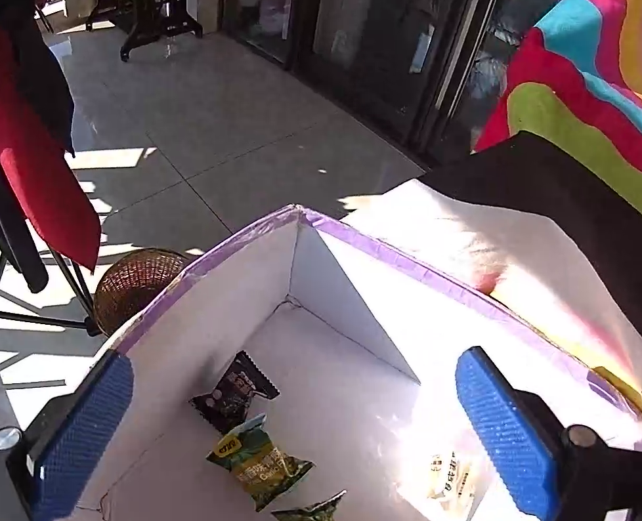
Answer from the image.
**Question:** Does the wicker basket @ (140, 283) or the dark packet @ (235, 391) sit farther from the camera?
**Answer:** wicker basket

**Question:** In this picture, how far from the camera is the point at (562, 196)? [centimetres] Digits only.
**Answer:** 14.5

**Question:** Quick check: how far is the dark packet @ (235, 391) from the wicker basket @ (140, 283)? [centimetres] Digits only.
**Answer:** 55.8

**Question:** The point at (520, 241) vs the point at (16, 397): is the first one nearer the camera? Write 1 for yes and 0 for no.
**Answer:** 1

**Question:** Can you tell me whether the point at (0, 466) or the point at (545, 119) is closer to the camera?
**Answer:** point at (0, 466)

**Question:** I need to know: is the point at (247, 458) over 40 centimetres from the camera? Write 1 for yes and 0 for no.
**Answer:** 0

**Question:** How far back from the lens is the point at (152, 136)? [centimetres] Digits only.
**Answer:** 112.6

